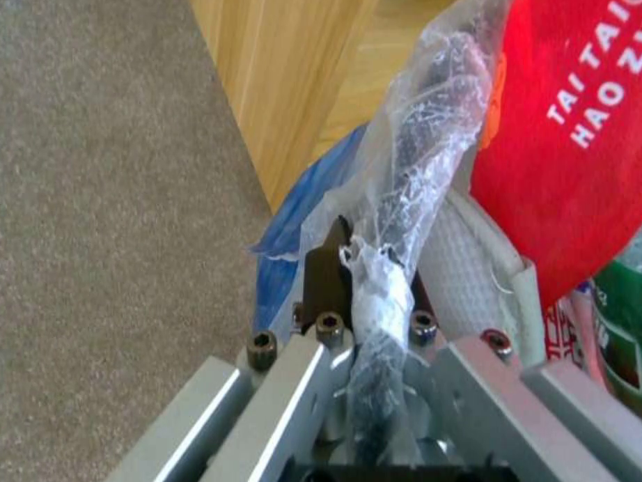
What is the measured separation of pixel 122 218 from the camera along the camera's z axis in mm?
378

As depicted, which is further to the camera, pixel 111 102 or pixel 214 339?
pixel 111 102

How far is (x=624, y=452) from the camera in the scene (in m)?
0.063

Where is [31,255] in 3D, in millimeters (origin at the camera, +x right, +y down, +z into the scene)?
(-286, 11, 331)

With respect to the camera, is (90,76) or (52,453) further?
(90,76)

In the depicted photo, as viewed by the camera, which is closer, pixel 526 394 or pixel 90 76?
pixel 526 394

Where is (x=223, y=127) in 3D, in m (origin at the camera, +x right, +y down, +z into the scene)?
(-0.135, -0.118, 0.471)

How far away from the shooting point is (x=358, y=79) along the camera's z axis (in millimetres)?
312

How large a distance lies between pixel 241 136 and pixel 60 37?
23.8 cm

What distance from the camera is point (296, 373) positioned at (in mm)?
81

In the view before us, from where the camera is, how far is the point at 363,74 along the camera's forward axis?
308mm

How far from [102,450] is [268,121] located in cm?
30.6

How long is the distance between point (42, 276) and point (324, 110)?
303 millimetres

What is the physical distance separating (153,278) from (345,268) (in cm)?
31.5

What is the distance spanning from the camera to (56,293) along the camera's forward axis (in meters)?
0.328

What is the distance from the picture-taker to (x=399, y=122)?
12.6 cm

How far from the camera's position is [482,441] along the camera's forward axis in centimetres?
7.7

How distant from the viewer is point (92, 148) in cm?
39.2

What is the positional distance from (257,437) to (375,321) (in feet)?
0.154

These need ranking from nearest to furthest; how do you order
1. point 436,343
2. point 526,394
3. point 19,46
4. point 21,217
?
point 526,394
point 436,343
point 21,217
point 19,46

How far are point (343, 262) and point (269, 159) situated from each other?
1.080ft

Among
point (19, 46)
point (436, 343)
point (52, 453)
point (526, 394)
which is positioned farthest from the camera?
point (19, 46)

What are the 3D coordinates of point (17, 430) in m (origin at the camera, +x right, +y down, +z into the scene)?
(-0.258, 0.121, 0.283)
